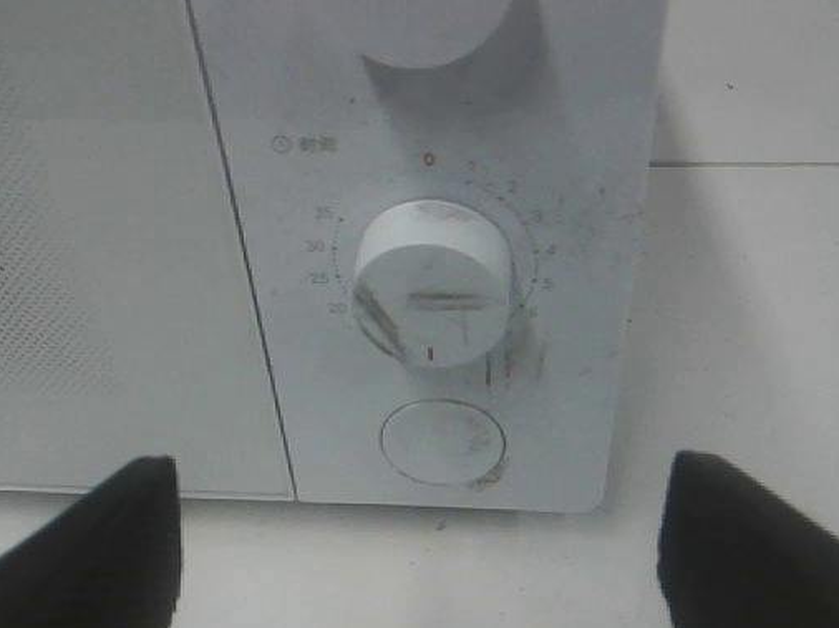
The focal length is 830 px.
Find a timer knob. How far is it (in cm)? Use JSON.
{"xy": [433, 287], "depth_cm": 18.1}
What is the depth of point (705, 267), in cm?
38.0
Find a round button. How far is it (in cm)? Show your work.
Position in the image: (443, 439)
Opposite edges: (380, 443), (504, 443)
Size in the image = 504 − 380 = 124 px
Physical size ≈ 3.5 cm
Distance from the camera = focal length × physical size ÷ size in the image = 830 × 3.5 ÷ 124 = 23.4 cm
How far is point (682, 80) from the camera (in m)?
0.537
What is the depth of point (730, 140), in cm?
47.3
